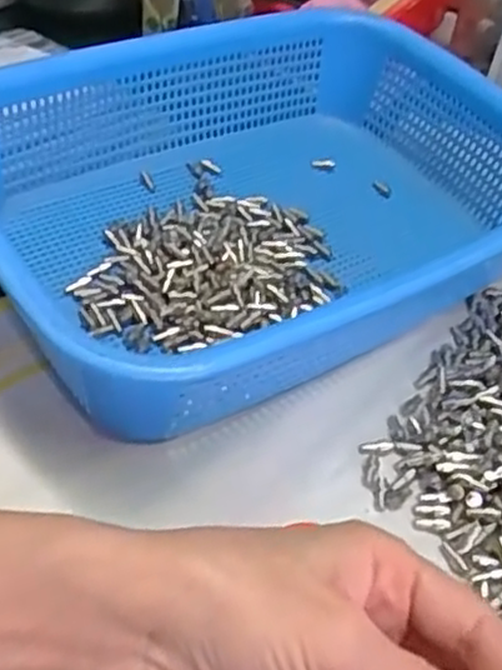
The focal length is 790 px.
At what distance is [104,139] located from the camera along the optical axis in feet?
1.38

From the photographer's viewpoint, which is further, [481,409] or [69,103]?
[69,103]

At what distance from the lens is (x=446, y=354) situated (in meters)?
0.38

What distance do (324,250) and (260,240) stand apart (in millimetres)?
35

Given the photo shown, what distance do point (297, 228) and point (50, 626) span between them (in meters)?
0.25

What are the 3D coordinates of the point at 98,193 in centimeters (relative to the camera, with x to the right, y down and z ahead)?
(-8.3, -7.7, 42.4)

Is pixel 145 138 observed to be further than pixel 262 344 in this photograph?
Yes

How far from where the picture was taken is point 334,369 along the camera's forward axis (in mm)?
361

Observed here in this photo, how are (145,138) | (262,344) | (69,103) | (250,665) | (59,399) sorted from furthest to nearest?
(145,138) > (69,103) > (59,399) > (262,344) > (250,665)

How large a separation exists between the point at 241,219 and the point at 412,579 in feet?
0.74

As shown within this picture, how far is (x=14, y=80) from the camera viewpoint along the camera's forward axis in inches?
14.29

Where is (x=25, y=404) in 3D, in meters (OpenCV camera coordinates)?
(-0.094, 0.028, 0.335)

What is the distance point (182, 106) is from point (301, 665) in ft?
1.03

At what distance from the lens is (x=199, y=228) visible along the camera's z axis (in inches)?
16.06

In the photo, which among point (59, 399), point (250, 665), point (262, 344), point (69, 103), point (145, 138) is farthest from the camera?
point (145, 138)

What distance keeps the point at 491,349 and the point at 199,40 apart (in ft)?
0.74

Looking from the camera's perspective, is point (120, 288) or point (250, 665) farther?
point (120, 288)

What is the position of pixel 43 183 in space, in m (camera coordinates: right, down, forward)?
(-0.110, -0.081, 0.411)

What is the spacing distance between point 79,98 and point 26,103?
0.03 metres

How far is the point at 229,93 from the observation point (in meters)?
0.45

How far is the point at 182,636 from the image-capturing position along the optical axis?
0.21 meters

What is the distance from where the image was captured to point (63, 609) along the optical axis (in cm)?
21.8

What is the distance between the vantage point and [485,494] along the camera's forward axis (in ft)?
1.03
